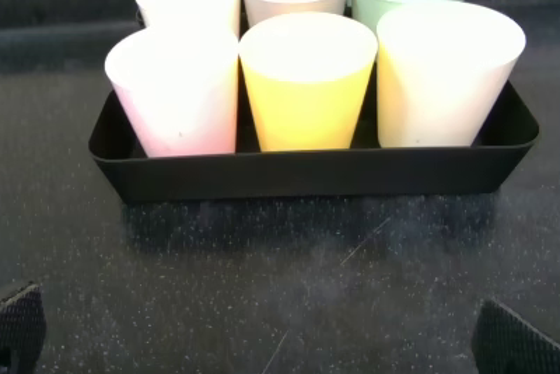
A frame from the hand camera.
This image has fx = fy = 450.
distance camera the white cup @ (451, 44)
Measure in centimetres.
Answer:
about 26.9 cm
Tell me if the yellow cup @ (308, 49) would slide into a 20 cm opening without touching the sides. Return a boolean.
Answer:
true
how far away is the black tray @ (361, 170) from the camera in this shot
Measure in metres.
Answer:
about 0.262 m
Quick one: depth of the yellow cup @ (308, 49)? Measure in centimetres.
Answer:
about 27.5 cm
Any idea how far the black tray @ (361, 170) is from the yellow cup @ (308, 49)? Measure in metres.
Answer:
about 0.080 m
